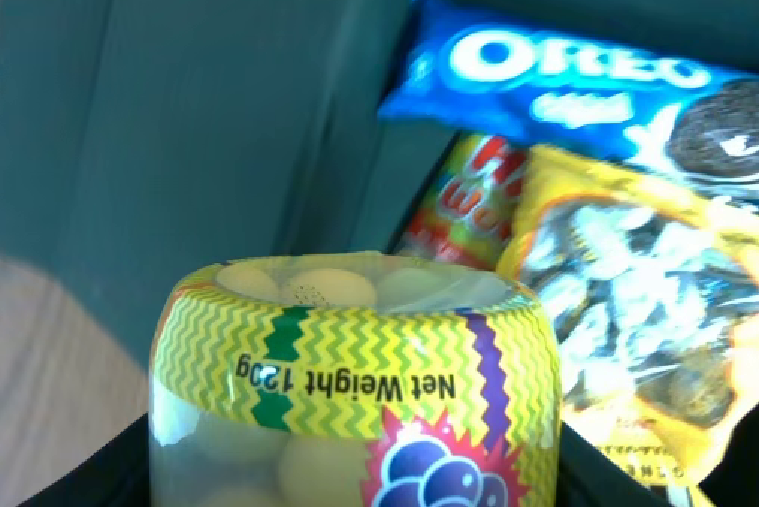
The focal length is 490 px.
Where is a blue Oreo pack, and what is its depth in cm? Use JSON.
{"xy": [707, 124], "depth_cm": 16.2}
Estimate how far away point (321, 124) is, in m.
0.161
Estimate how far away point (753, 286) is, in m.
0.156
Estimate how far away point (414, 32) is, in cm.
19.1
